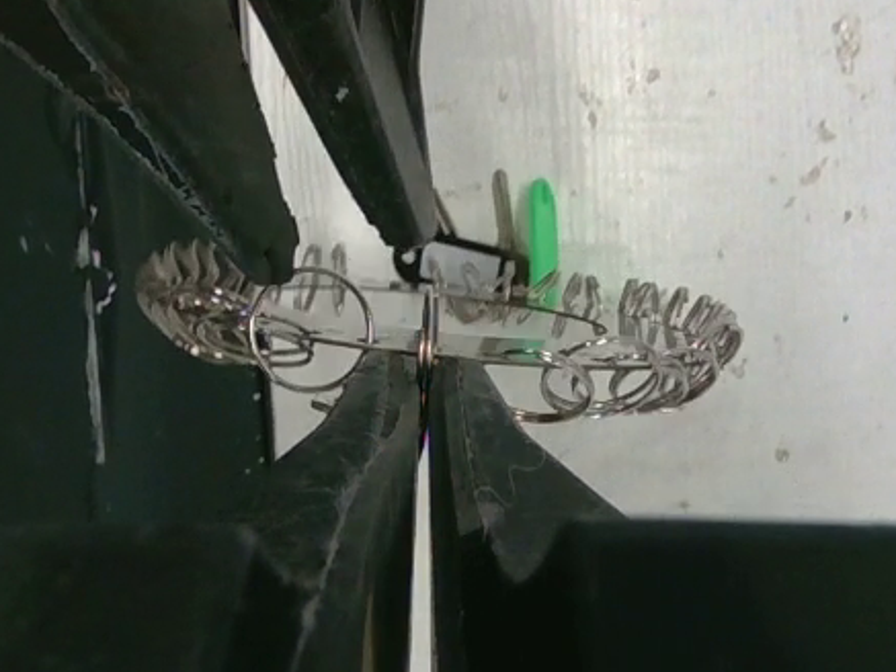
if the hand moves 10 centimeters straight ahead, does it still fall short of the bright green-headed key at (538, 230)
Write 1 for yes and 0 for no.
1

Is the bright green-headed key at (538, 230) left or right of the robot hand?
right

